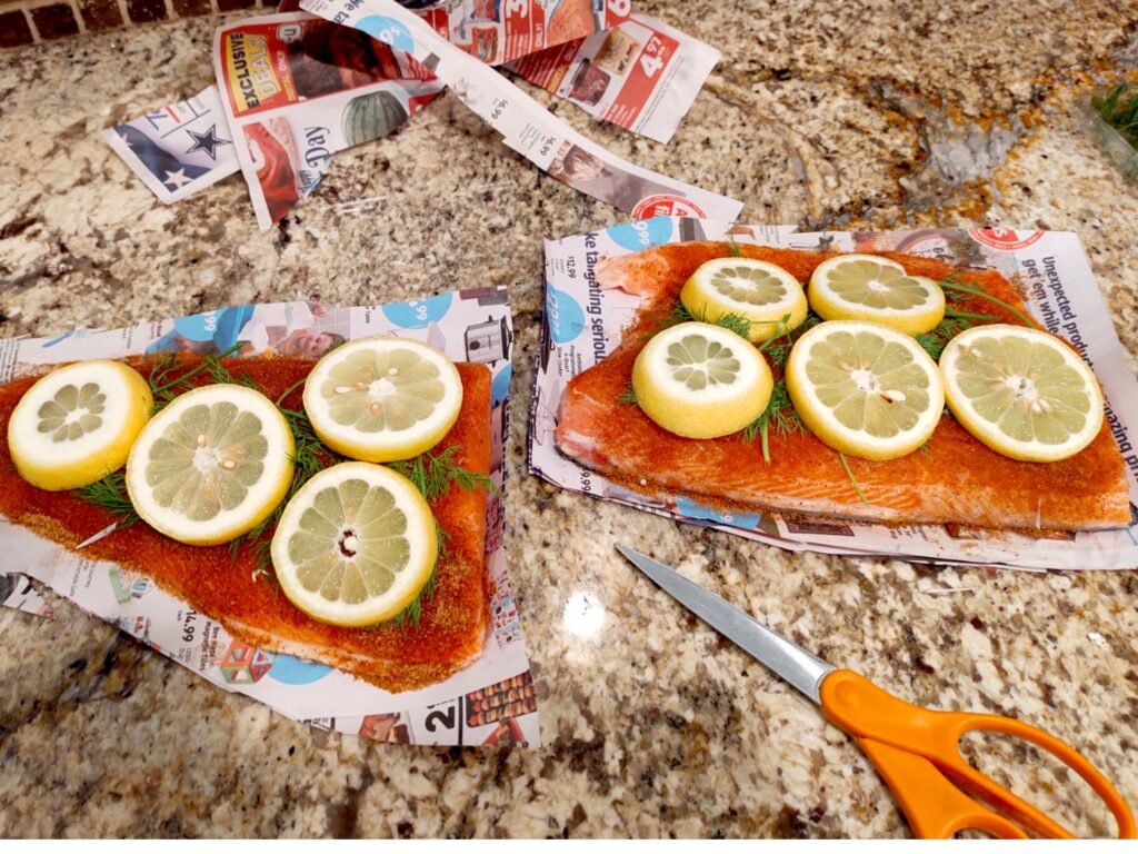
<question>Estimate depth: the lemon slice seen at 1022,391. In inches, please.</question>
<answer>approximately 16.7 in</answer>
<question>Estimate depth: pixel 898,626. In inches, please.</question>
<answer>approximately 15.7 in</answer>
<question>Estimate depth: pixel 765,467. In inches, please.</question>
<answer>approximately 16.4 in</answer>
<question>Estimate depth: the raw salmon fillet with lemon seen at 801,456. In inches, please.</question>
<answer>approximately 16.5 in</answer>
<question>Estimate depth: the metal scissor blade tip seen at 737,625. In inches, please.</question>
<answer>approximately 15.2 in</answer>
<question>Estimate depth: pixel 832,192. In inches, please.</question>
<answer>approximately 20.7 in</answer>
